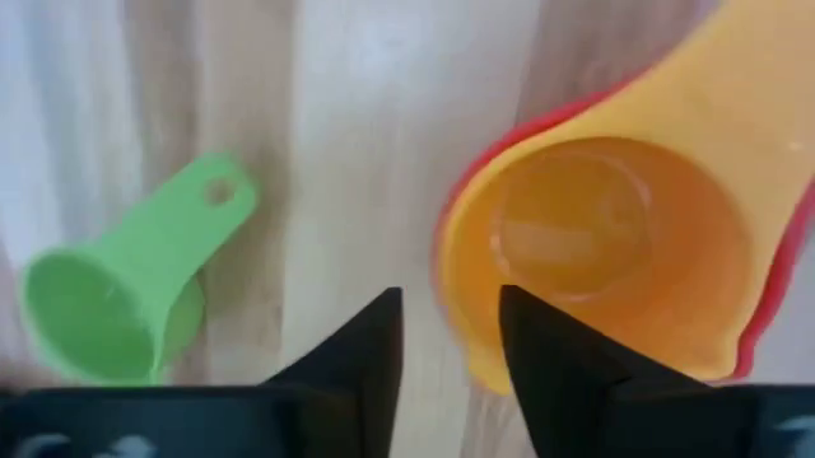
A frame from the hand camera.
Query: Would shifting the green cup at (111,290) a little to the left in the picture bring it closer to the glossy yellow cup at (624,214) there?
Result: no
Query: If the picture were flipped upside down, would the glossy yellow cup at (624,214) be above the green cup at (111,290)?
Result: no
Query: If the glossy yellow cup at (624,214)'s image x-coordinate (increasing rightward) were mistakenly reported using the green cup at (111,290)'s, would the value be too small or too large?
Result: too small
